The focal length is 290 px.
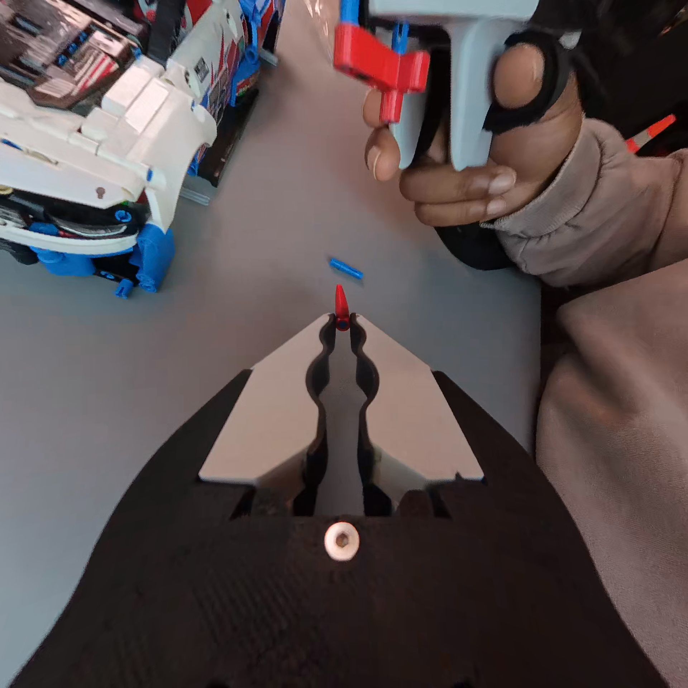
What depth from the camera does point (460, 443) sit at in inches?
2.84

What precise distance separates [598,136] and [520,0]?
0.170m

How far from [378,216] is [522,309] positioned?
0.171 m

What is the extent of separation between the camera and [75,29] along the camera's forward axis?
0.111 m

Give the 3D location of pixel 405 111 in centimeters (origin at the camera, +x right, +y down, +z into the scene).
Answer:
(2.7, -10.4, 13.0)

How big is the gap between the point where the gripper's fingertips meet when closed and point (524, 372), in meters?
0.189

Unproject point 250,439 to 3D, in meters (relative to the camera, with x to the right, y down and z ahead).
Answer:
(-0.023, 0.024, 0.072)

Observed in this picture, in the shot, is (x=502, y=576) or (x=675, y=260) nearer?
(x=502, y=576)

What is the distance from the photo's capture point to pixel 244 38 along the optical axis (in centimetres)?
18.1

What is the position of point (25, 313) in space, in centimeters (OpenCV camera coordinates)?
(-12.9, -1.3, 11.7)

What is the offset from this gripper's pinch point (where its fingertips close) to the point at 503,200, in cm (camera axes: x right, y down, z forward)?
(9.9, -7.4, 2.6)

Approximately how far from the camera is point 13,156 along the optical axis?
0.304 ft

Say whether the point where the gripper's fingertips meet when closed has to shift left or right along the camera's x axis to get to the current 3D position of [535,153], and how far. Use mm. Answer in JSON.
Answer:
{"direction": "right", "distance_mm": 110}

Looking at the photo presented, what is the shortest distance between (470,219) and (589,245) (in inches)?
5.45

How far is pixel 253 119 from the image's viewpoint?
208 millimetres

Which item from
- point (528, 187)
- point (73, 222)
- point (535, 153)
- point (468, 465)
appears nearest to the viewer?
point (468, 465)

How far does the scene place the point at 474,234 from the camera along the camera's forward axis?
0.260 metres

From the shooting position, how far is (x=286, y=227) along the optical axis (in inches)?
7.47

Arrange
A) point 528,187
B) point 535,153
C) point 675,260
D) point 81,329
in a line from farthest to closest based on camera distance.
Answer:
1. point 675,260
2. point 528,187
3. point 535,153
4. point 81,329

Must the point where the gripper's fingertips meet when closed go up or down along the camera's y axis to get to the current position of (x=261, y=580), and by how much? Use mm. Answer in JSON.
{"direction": "down", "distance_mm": 52}

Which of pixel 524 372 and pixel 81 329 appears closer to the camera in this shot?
pixel 81 329

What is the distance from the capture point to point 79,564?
10.1cm

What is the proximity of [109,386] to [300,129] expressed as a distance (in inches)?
8.79

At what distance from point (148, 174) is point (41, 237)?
0.143 ft

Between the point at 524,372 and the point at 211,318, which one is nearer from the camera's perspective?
the point at 211,318

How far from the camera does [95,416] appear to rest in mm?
116

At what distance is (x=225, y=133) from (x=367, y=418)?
20.5 cm
